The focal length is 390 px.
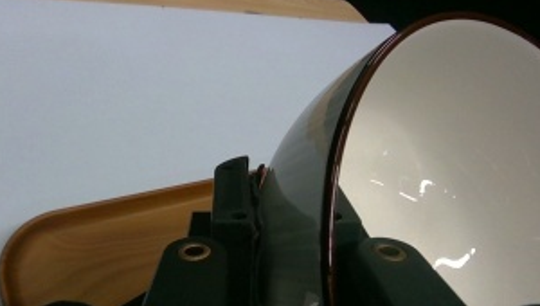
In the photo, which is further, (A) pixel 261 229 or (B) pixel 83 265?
(B) pixel 83 265

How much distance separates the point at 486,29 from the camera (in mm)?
131

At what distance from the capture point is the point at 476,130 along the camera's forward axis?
174mm

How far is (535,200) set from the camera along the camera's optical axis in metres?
0.173

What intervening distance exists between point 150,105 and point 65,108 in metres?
0.065

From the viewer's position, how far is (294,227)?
0.082m

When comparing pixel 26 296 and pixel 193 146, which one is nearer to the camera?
pixel 26 296

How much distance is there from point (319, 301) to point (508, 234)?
0.139m

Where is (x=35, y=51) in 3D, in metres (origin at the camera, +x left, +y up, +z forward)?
(0.183, 0.080, 0.293)

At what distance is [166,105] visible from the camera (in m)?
0.320

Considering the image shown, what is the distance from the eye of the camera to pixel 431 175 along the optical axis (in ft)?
0.592

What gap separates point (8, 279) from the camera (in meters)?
0.177

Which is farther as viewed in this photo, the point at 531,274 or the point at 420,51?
the point at 531,274

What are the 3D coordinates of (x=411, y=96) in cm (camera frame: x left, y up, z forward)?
(-5.5, 2.2, 16.2)

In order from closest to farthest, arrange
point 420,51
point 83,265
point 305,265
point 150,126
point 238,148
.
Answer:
1. point 305,265
2. point 420,51
3. point 83,265
4. point 150,126
5. point 238,148

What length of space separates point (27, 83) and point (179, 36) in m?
0.161

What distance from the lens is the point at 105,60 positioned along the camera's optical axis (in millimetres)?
321

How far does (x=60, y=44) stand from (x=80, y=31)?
0.089ft

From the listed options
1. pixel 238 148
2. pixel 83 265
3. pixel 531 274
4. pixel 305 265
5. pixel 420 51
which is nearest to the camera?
pixel 305 265

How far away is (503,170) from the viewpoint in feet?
0.577

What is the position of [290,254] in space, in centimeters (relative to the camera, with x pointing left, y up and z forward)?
(-0.4, -2.1, 8.1)

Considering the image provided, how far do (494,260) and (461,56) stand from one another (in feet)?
0.298
